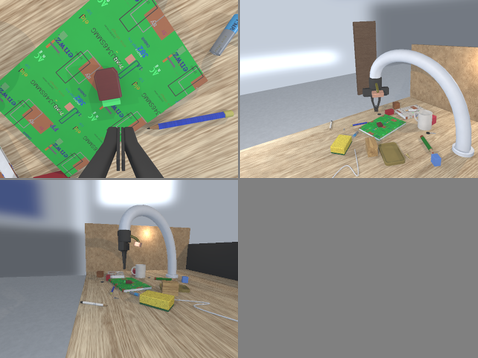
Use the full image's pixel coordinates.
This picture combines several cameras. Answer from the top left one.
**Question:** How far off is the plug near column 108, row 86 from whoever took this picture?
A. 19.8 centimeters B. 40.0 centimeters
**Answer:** A.

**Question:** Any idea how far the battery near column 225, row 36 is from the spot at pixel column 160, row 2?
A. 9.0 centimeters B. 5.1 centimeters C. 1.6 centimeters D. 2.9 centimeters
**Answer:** A.

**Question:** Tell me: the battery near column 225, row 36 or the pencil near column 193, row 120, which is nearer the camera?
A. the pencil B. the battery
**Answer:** B.

